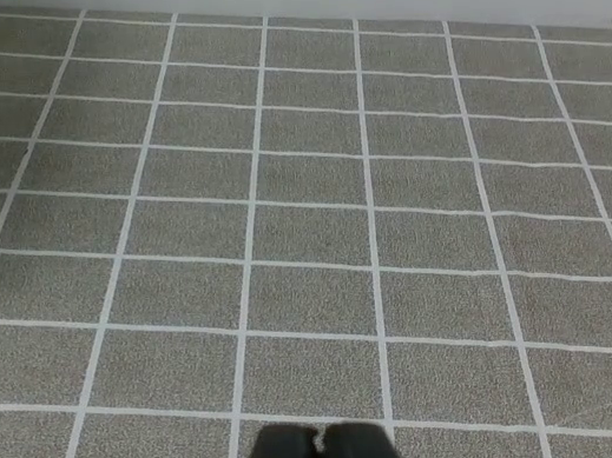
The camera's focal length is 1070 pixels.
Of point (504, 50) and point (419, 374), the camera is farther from point (504, 50).
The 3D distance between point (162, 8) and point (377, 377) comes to 30 centimetres.
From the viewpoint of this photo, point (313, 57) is 54 centimetres away.
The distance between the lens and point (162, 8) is 58 centimetres.
